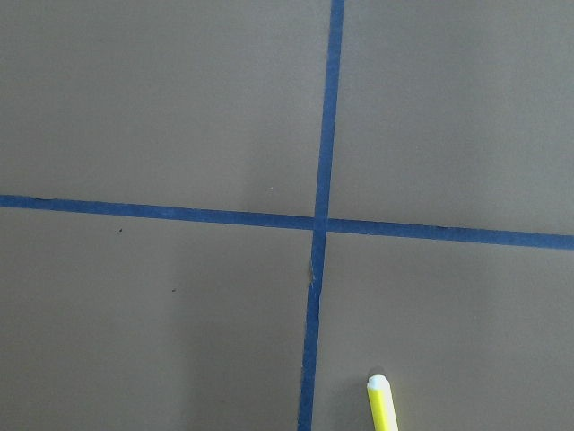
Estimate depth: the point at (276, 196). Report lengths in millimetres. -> 319
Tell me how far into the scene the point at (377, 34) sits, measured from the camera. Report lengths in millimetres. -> 321
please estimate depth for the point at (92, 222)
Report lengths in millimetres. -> 334
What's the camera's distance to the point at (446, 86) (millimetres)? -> 312
